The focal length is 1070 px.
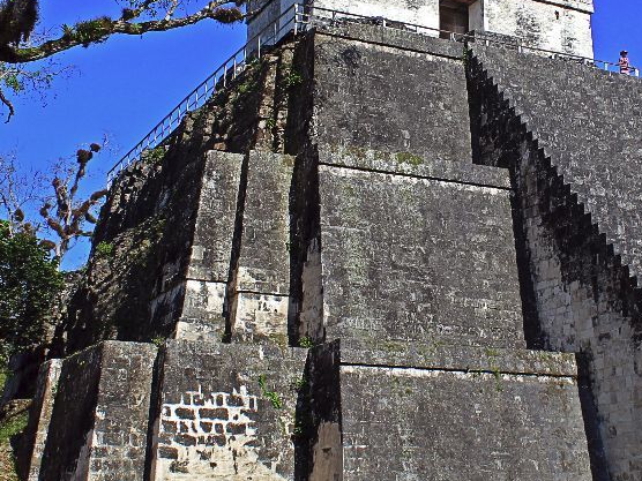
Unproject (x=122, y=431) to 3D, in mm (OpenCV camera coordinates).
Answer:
(-2014, 1962, 11537)

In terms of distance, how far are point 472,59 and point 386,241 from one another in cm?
441

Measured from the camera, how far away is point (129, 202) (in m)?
20.2

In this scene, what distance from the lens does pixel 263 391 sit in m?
11.7

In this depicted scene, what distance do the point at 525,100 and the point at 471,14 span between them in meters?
4.70

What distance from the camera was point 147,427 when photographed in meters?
11.7

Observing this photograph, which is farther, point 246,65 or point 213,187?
point 246,65

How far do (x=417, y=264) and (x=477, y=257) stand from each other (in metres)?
0.87

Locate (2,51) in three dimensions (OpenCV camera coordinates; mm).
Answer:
(-3467, -2095, 12115)

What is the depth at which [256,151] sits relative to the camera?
1435 centimetres

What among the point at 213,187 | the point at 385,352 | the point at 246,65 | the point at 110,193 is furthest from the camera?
the point at 110,193

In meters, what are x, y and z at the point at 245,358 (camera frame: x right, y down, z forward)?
(-0.79, 1.26, 11.83)

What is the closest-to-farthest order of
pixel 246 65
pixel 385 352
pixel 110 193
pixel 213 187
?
pixel 385 352 → pixel 213 187 → pixel 246 65 → pixel 110 193

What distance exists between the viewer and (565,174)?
43.4 feet

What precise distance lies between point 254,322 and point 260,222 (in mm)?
1336

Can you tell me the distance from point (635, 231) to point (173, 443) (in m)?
5.88

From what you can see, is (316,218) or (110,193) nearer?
(316,218)

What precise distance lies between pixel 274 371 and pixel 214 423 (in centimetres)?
84

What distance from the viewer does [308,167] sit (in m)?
13.5

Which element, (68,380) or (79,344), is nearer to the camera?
(68,380)

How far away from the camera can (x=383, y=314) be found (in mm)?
12590

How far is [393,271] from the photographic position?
507 inches

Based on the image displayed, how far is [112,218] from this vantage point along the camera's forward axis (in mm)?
21224
